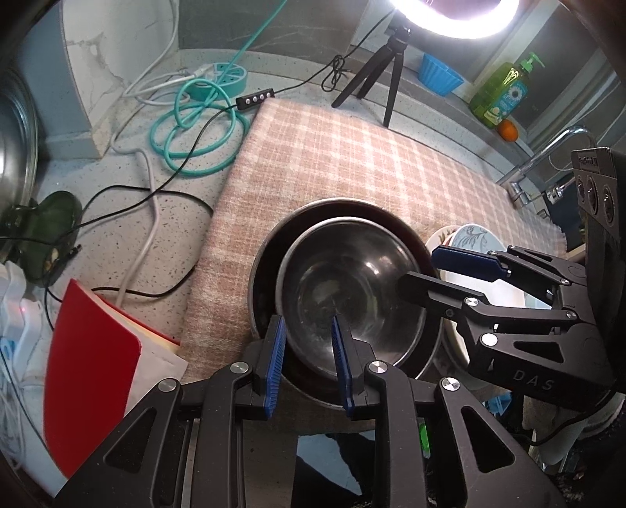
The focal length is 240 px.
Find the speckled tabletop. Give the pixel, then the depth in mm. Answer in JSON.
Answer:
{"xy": [117, 219], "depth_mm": 214}

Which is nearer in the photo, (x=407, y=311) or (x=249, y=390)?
(x=249, y=390)

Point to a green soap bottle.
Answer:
[505,94]

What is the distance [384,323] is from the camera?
0.170 meters

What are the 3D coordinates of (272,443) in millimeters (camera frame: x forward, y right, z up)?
(178, -35, -174)

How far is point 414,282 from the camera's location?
13.3 cm

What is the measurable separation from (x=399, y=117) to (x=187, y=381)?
0.587 metres

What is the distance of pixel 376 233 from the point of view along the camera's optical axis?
170mm

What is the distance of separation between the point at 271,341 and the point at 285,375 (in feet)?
0.141

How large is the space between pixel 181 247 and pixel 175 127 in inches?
7.08

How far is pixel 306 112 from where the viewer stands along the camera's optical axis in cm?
30.8

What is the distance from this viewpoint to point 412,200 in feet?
0.945

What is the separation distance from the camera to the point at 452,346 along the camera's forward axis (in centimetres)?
17.7

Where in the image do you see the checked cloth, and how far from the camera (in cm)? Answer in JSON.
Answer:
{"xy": [352, 156], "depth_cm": 29.2}

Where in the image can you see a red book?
[90,383]

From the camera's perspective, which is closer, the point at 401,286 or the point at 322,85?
the point at 401,286

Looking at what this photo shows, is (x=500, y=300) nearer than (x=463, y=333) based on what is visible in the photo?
No

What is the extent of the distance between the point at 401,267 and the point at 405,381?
4.53 inches

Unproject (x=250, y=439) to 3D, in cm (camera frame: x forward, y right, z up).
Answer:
(17.4, -5.4, -16.8)

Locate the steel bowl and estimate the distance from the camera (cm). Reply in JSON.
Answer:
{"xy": [352, 297], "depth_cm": 17.5}

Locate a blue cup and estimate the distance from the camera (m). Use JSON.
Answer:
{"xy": [440, 74], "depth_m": 0.343}

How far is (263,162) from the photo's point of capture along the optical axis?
251 mm

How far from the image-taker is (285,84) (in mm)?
382
